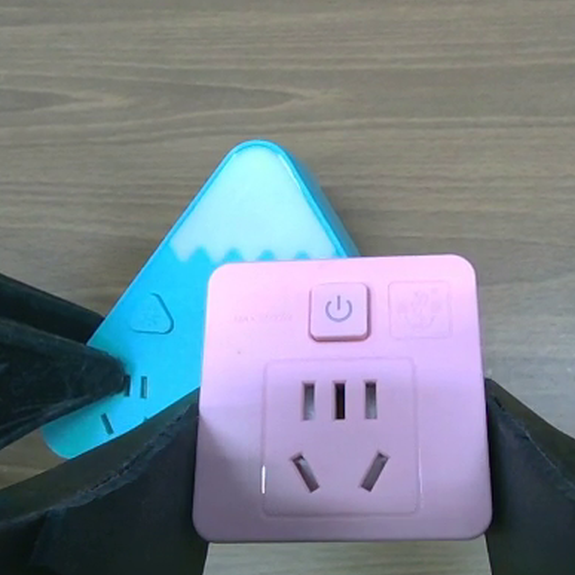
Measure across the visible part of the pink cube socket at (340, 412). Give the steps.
True span ≈ 5.7 cm
Opposite edges: (337, 260), (343, 540)
Span in pixels = sqrt((343 - 337)^2 + (540 - 260)^2) = 280 px
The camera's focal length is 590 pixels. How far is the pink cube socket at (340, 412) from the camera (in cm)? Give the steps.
Depth = focal length * true span / span in pixels = 590 * 5.7 / 280 = 12.0 cm
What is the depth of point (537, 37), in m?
0.248
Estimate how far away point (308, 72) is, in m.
0.257
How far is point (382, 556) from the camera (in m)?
0.216
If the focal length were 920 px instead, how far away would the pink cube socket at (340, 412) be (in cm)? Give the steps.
Depth = focal length * true span / span in pixels = 920 * 5.7 / 280 = 18.7 cm
